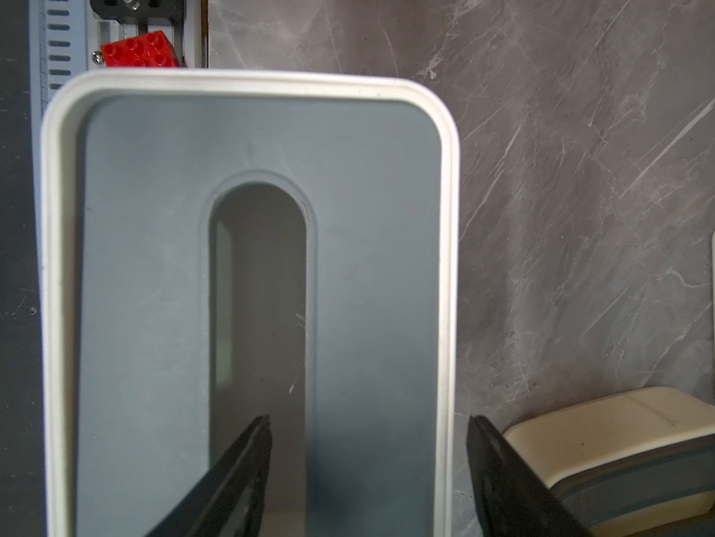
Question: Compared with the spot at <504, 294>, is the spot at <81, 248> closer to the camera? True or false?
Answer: True.

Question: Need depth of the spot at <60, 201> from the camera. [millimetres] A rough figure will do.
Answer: 89 millimeters.

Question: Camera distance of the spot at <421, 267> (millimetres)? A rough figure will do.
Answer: 94 millimeters.

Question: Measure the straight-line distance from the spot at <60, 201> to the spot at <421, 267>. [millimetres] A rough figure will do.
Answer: Straight line: 106 millimeters.

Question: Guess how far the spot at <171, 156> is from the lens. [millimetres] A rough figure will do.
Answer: I'd estimate 92 millimeters.

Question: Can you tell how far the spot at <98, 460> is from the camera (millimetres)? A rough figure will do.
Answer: 97 millimeters, roughly.

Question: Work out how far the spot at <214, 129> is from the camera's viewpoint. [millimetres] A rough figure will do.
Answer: Roughly 91 millimeters from the viewpoint.

